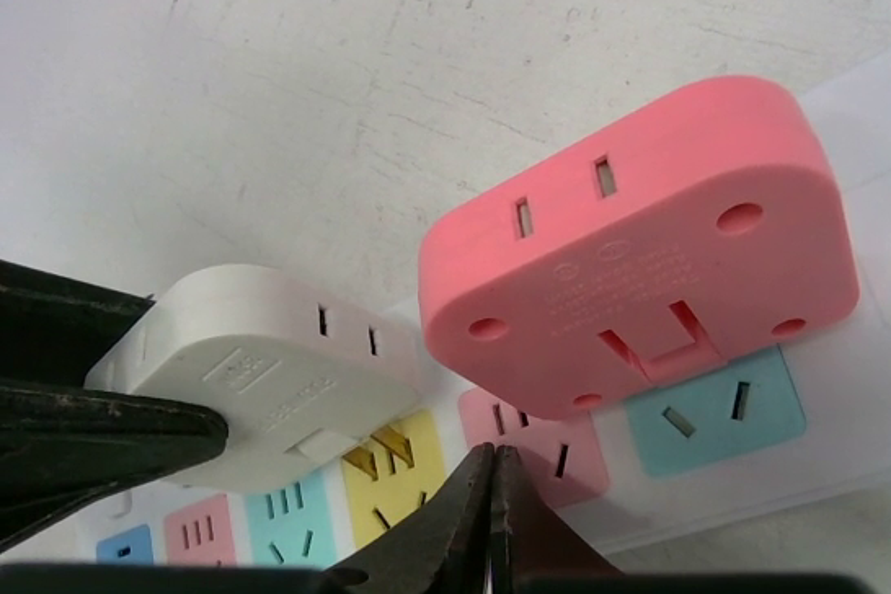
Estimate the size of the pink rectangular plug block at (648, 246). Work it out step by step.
Real size ~ 6.2 cm
Edges: (424, 333), (833, 176)
Apparent size = sqrt((833 - 424)**2 + (333 - 176)**2) = 438 px
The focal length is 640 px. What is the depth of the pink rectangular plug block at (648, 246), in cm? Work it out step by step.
Depth = focal length * real size / apparent size = 640 * 6.2 / 438 = 9.1 cm
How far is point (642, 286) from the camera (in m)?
0.098
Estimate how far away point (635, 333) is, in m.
0.111
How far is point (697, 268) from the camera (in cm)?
9.6
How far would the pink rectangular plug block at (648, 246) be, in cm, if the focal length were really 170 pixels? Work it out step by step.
Depth = focal length * real size / apparent size = 170 * 6.2 / 438 = 2.4 cm
